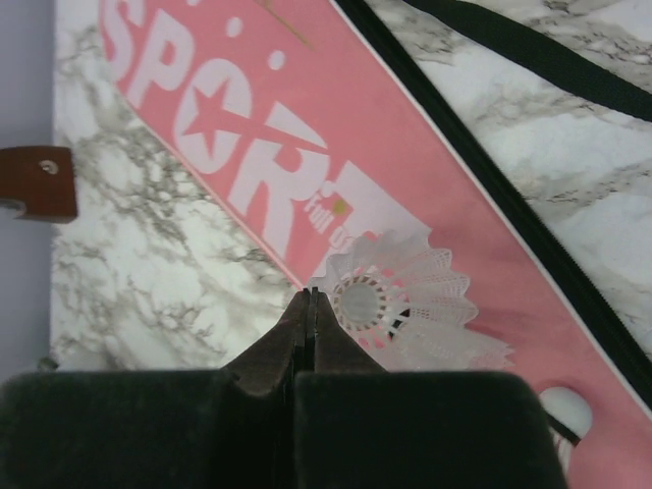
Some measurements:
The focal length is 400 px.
Which one is deeper in the image, the bag at (307, 152) or the spot at (622, 469)?
Answer: the bag at (307, 152)
Does the spot at (23, 366) appear closer to the camera than the spot at (579, 164) in this picture?
Answer: no
Please compute the straight-line distance between the spot at (98, 245) and the bag at (307, 152). Measure in mm.
Answer: ~397 millimeters
